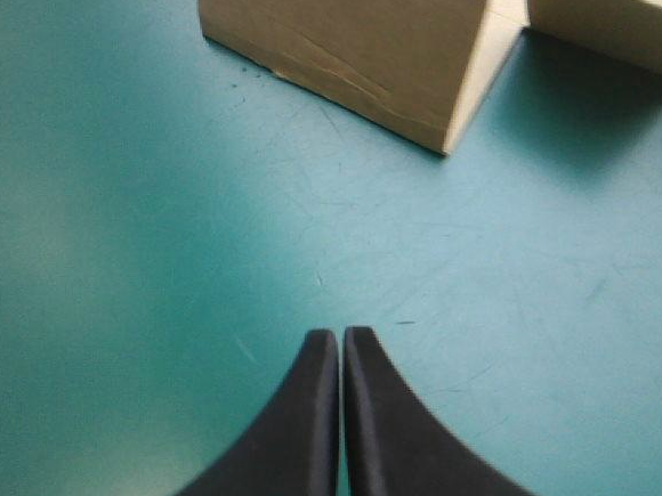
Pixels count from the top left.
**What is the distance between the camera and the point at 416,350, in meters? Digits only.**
0.292

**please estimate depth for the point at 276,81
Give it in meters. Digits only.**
0.348

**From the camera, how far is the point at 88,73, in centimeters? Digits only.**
35.8

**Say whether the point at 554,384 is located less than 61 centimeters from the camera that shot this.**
yep

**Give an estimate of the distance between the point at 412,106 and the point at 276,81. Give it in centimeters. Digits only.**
9.1

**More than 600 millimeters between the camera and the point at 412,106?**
nope

